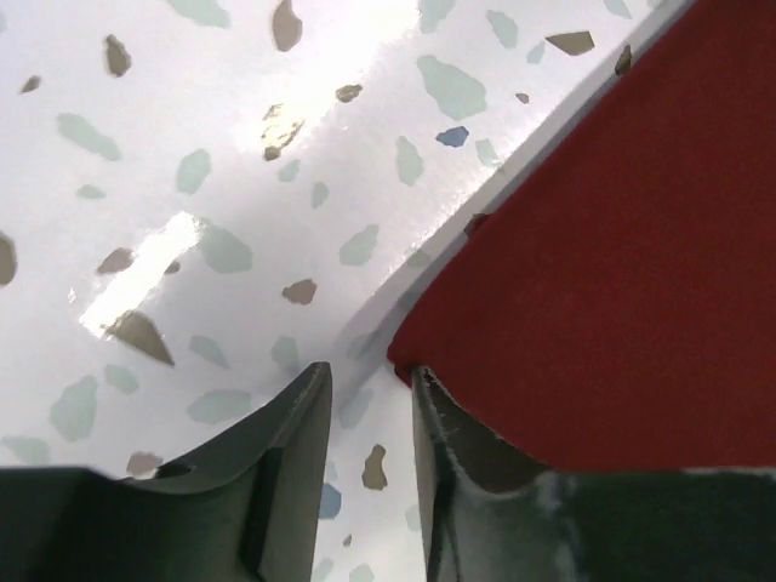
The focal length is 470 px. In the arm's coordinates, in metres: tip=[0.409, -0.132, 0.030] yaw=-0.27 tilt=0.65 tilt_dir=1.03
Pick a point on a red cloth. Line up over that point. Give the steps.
Red cloth: pixel (599, 324)
Where the gripper would land: (360, 351)
Gap right in the picture ≈ 0.088 m
Gap up in the picture ≈ 0.008 m
Picture right, in the arm's axes = (cos(yaw), sin(yaw)) = (cos(-0.27), sin(-0.27)) = (0.964, -0.267)
Picture up, in the arm's axes = (-sin(yaw), cos(yaw)) = (0.267, 0.964)
Move = gap right × picture right + gap up × picture up = 0.088 × (0.964, -0.267) + 0.008 × (0.267, 0.964) = (0.087, -0.016) m
New position = tip + move = (0.409, -0.132) + (0.087, -0.016) = (0.496, -0.148) m
Distance to move = √(0.087² + (-0.016)²) = 0.088 m
Lined up already (within 0.02 m)? 0.088 ≥ 0.02, so no
